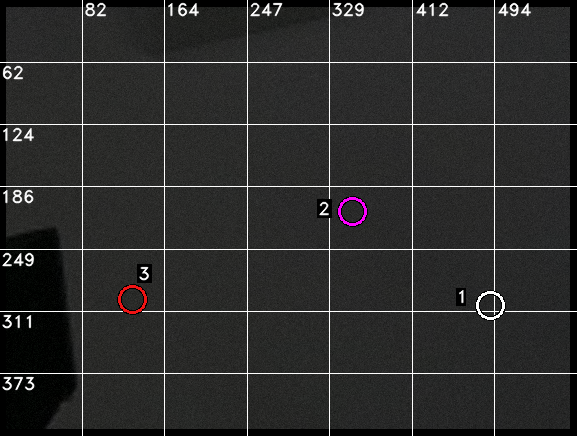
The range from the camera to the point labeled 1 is 18.0 centimeters.
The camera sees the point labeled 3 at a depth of 18.8 centimeters.
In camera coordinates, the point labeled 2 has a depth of 20.5 centimeters.
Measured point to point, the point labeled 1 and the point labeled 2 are 4.7 centimeters apart.
